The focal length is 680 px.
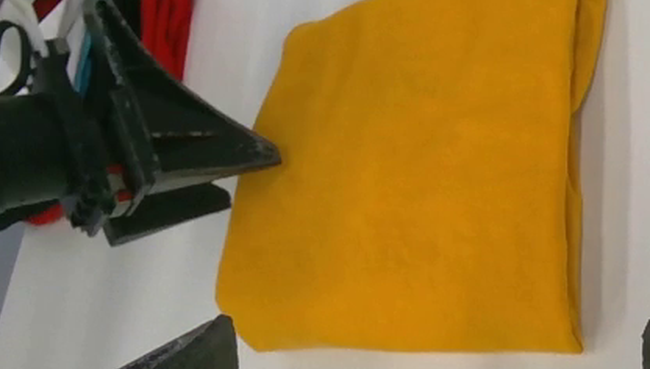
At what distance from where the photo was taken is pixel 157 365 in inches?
4.57

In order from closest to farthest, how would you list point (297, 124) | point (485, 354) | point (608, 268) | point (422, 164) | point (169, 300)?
1. point (608, 268)
2. point (485, 354)
3. point (422, 164)
4. point (297, 124)
5. point (169, 300)

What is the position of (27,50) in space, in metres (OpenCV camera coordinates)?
(-0.154, -0.069, 0.400)

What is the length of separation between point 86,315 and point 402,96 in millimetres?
379

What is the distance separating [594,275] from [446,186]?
8.7 centimetres

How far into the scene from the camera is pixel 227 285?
406mm

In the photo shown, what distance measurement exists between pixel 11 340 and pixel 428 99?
54.4 cm

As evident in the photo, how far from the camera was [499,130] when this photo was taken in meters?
0.333

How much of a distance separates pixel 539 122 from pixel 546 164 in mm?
27

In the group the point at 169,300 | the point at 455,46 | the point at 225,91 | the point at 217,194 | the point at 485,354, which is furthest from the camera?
the point at 225,91

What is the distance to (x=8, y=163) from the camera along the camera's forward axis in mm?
365

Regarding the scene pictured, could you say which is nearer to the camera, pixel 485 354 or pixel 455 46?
pixel 485 354

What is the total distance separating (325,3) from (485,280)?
294mm

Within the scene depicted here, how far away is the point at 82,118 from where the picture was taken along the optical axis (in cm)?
37.4

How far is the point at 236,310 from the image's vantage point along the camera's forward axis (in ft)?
1.315

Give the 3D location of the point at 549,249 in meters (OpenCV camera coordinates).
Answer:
(0.097, 0.028, 0.281)

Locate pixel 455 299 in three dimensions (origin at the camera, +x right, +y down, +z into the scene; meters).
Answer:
(0.061, 0.054, 0.310)

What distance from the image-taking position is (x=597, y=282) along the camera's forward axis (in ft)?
0.925

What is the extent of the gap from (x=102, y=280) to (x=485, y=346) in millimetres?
424

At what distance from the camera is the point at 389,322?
1.095ft

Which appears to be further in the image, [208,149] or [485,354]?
[208,149]

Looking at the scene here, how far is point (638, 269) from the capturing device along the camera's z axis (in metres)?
0.270

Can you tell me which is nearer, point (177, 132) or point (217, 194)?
point (177, 132)
